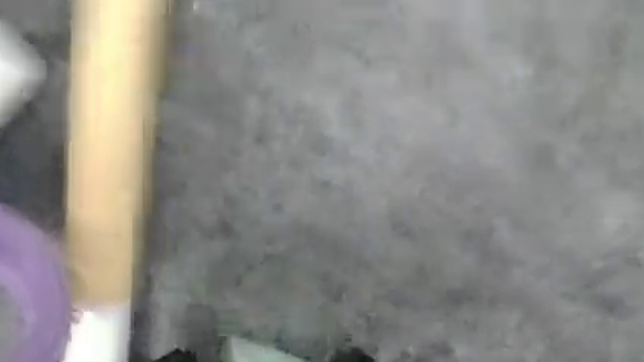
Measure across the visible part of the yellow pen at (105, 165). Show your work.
Actual size ~ 1.3 cm
Endpoints: (66, 162), (150, 169)
Apparent size = sqrt((150 - 66)**2 + (169 - 162)**2) = 84 px
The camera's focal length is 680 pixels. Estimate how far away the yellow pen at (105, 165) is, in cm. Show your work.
Distance from the camera = focal length * actual size / apparent size = 680 * 1.3 / 84 = 10.5 cm
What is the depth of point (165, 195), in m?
0.118
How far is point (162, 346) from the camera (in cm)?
12.5
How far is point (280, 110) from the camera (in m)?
0.115
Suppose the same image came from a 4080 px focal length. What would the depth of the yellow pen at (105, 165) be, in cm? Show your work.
Distance from the camera = focal length * actual size / apparent size = 4080 * 1.3 / 84 = 63.1 cm
